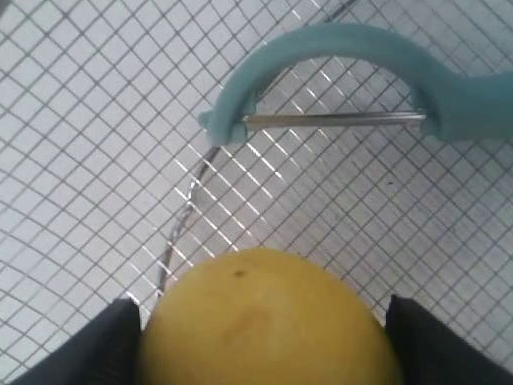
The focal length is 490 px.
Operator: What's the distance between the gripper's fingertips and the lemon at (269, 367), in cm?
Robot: 3.4 centimeters.
